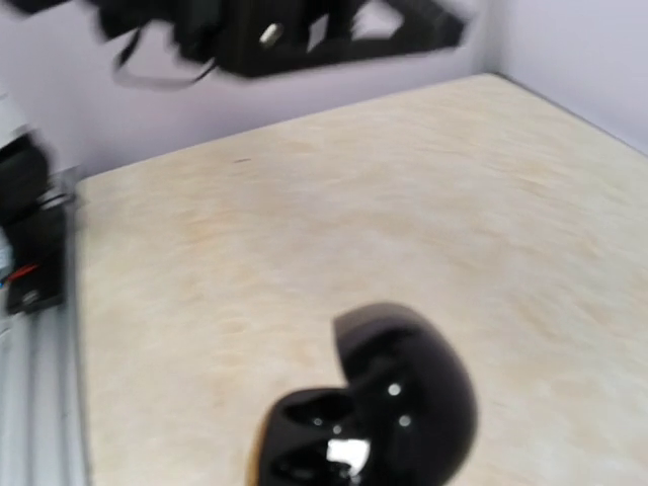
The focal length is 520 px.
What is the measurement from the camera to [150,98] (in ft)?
2.39

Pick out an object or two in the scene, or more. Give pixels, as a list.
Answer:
- black case (378,410)

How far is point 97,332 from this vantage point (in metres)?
0.46

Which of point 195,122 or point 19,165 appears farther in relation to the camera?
point 195,122

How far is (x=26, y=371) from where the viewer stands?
1.399ft

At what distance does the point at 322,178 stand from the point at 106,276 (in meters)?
0.28

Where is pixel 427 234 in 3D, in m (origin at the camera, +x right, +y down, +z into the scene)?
(0.113, -0.009, 0.528)

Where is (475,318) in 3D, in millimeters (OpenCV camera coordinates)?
(134, 64, 430)

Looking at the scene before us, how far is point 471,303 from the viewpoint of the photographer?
445mm

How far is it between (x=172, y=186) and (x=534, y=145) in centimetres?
48.3

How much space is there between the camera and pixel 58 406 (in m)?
0.40

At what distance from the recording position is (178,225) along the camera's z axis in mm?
587

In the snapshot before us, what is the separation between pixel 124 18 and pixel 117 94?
50.1 cm

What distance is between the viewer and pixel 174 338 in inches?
17.56

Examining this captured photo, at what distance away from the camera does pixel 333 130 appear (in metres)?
0.74

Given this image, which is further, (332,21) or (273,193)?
(273,193)

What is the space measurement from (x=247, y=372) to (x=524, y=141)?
48.8cm

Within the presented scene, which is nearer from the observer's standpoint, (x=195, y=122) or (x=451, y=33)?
(x=451, y=33)
